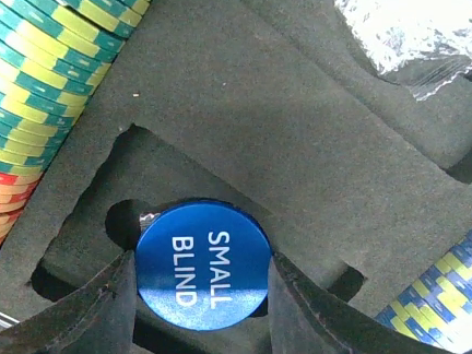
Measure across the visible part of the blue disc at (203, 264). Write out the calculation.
True span ≈ 4.4 cm
Edge pixels: (203, 201), (203, 330)
Span in the image = 330 − 201 = 129 px
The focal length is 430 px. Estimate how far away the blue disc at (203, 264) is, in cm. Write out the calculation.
Distance from the camera = focal length × true span / span in the image = 430 × 4.4 / 129 = 14.7 cm
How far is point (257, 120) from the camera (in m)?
0.115
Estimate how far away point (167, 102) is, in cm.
11.2
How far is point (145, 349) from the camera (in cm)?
15.1
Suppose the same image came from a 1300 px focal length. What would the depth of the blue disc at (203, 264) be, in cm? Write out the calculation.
Distance from the camera = focal length × true span / span in the image = 1300 × 4.4 / 129 = 44.3 cm
